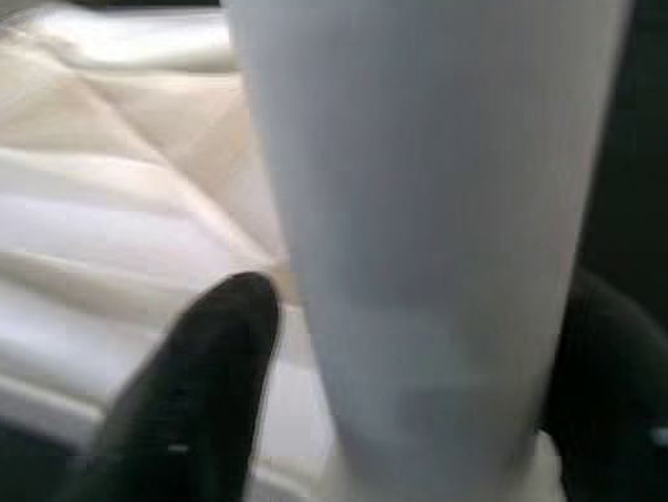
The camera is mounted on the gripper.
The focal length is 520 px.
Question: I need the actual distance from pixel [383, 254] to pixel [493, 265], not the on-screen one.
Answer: Straight line: 12 millimeters.

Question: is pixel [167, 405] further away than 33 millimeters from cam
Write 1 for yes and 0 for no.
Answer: 1

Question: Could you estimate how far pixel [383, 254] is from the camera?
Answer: The camera is 55 millimeters from pixel [383, 254].

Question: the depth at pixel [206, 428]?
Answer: It's roughly 64 millimeters from the lens.

